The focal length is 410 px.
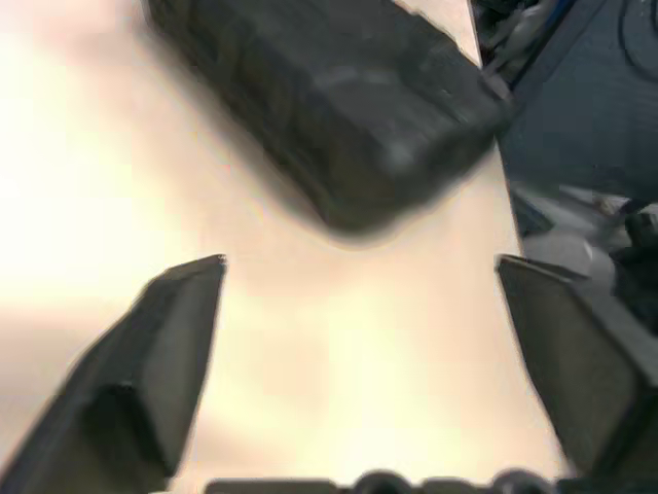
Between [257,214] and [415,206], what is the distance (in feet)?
0.27

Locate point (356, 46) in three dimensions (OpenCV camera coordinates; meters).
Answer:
(0.015, -0.107, 0.213)

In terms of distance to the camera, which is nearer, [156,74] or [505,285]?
[505,285]

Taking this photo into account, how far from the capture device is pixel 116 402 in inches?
2.37

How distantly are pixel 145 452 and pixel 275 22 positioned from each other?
20.6cm

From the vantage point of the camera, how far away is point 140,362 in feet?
0.20

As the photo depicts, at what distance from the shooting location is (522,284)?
0.09m

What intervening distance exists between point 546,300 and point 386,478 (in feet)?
0.16

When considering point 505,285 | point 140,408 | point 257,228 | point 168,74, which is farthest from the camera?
point 168,74

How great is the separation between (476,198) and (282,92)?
140mm

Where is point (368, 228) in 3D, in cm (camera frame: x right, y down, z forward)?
(2.1, -1.0, 21.3)

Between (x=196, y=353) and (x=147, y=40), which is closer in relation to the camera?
(x=196, y=353)

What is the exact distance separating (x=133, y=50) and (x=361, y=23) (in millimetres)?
138

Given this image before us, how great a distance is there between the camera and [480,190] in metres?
0.26

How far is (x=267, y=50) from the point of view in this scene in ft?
0.65

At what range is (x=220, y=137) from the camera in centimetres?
22.3

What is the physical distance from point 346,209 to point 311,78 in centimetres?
6.4

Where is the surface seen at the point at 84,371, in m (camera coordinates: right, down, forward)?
(-0.038, 0.019, 0.061)

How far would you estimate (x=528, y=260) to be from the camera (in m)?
0.09

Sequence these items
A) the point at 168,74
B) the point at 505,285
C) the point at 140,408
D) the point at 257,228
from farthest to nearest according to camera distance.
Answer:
the point at 168,74
the point at 257,228
the point at 505,285
the point at 140,408

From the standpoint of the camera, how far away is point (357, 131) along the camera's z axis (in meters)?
0.18

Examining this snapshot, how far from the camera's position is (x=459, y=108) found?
20.5 cm

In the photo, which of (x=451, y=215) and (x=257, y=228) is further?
(x=451, y=215)
